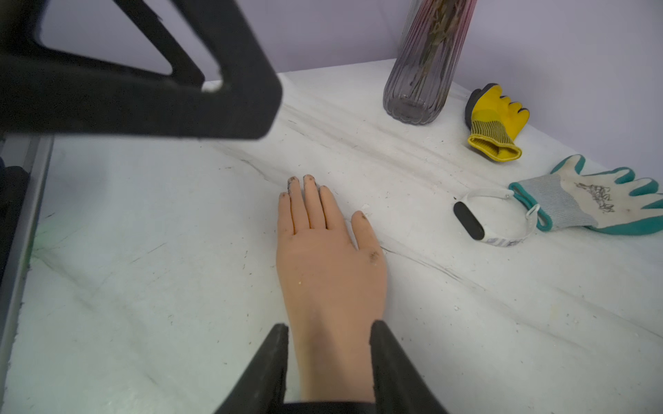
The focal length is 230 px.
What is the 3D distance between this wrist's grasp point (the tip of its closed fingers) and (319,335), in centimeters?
4.9

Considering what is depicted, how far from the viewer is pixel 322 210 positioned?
0.741 ft

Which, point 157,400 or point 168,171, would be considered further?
point 168,171

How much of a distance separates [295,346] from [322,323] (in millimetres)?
22

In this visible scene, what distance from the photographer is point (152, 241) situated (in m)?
0.210

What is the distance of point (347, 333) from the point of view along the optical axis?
13.9 cm

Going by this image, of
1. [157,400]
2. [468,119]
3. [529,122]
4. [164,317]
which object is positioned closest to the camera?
[157,400]

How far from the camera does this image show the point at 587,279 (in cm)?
23.9

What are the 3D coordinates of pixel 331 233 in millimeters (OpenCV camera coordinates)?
(3, 25, 199)

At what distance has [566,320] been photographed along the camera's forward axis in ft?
0.683

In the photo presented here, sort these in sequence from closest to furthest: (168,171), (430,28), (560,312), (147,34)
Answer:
(147,34)
(560,312)
(168,171)
(430,28)

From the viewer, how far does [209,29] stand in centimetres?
4.3

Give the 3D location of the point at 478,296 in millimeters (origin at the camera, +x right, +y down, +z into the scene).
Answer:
(139, 81, 213)

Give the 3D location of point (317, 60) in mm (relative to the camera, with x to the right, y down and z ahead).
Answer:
(-24, -309, 543)

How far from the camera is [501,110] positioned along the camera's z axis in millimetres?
411

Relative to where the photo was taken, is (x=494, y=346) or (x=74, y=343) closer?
(x=74, y=343)

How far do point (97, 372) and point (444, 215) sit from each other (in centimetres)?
32.3

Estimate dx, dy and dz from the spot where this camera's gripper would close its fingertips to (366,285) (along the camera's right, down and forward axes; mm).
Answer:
(27, 4, 70)

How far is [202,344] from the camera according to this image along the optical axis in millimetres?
165

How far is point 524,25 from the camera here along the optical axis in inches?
17.27

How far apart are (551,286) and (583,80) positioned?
383mm

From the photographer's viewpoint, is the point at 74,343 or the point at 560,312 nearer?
the point at 74,343

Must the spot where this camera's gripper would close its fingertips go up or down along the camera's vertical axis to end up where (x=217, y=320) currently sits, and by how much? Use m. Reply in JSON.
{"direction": "down", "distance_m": 0.033}

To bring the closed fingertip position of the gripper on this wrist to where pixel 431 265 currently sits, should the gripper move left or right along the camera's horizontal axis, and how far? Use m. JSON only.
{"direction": "right", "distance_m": 0.102}

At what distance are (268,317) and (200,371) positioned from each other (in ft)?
0.169

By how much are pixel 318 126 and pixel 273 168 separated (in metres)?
0.114

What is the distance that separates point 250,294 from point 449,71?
39.4 cm
